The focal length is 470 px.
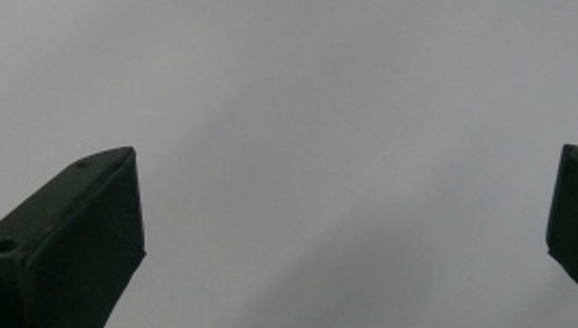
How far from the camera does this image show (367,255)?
5.60 inches

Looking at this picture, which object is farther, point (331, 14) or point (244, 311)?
point (331, 14)

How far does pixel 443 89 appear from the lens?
161 millimetres

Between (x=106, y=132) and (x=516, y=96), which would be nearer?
(x=516, y=96)

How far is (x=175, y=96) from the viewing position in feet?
0.622

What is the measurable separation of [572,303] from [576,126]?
5.4 centimetres

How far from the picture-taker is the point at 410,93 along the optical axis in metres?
0.163

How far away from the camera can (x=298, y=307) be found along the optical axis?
14.1 cm

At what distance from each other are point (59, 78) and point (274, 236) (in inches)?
5.16

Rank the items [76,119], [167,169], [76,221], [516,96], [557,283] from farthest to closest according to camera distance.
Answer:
[76,119], [167,169], [516,96], [557,283], [76,221]

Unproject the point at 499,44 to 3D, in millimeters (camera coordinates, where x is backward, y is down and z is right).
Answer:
(-163, -43, 75)

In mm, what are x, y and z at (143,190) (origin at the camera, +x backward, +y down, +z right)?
(-173, 10, -53)

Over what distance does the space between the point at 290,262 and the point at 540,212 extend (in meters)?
0.075

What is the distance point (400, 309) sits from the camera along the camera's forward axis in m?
0.134

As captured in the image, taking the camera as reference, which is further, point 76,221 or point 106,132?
point 106,132

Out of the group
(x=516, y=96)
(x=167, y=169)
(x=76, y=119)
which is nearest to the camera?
(x=516, y=96)

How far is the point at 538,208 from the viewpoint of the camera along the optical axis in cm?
13.6

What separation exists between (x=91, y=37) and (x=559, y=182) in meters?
0.204

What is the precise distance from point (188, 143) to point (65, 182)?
0.317ft

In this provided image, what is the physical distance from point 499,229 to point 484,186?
0.014 m

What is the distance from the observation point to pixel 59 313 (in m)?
0.070

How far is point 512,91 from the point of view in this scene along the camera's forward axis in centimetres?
15.4

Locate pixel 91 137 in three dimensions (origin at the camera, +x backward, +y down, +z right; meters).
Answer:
(-0.191, -0.011, -0.080)
